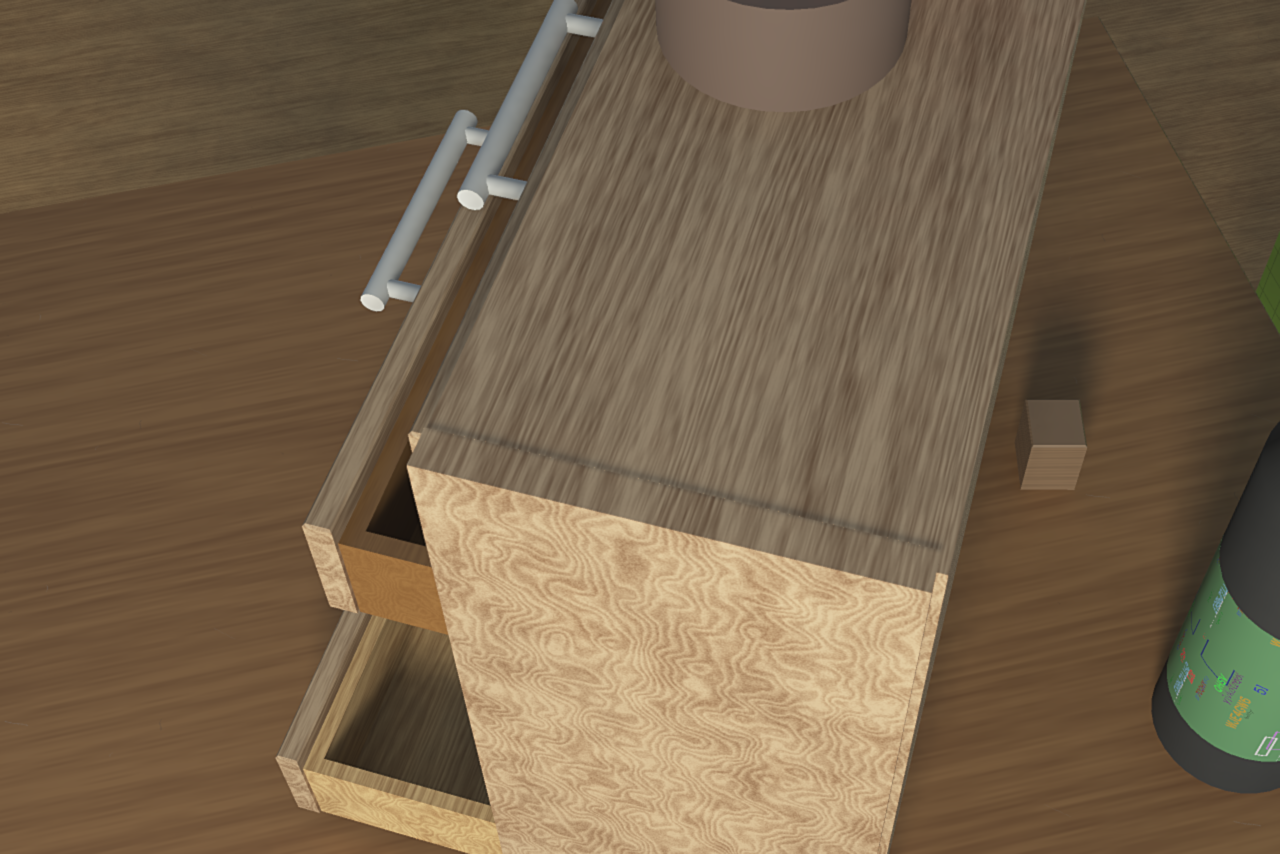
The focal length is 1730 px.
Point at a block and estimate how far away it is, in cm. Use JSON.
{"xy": [1050, 444], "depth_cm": 99.6}
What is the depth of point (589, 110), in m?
0.637
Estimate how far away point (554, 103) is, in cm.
79.6
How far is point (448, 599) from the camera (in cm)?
61.2
